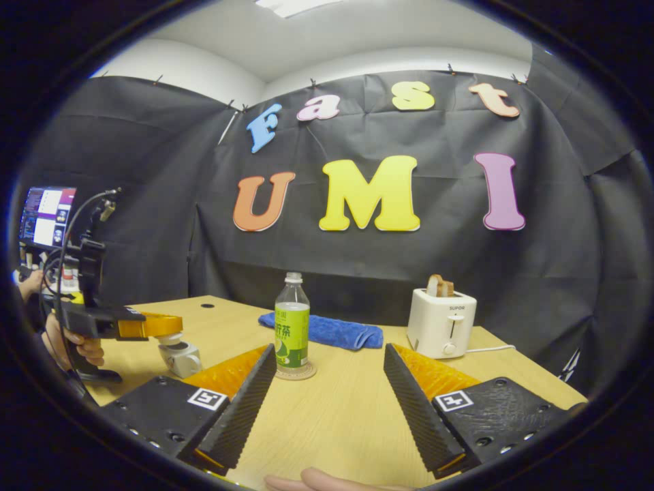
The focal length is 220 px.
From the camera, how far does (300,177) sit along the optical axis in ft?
2.896

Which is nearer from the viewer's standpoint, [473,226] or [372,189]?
[473,226]

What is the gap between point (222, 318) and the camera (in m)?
0.634

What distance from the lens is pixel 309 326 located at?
565 mm

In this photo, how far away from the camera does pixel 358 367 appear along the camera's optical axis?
38.0 cm

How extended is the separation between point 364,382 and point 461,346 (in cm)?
22.8

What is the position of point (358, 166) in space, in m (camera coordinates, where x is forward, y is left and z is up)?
(0.771, -0.117, 0.336)

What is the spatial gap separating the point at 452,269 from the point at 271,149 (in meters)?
1.029

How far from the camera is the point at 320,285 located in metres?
0.753

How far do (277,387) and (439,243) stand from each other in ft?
1.949

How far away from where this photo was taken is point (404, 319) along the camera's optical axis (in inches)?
25.41

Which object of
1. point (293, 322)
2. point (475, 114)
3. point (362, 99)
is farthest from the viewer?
point (362, 99)

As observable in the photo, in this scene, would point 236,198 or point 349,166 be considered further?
point 236,198

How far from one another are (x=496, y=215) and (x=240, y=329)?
0.840 meters

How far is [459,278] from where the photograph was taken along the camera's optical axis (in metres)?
0.569

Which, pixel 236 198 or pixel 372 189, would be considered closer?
pixel 372 189

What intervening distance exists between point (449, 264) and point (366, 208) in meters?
0.343

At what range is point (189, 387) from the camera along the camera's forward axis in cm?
6.3

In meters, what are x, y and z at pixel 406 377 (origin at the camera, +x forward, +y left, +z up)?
(0.091, -0.042, -0.080)

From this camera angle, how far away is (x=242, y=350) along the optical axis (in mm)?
414

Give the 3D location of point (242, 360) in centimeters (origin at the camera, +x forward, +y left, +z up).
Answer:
(10.9, 5.2, -7.8)

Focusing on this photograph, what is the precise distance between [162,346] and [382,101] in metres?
1.215

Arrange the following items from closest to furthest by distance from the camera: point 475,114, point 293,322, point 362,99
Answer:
point 293,322 → point 475,114 → point 362,99
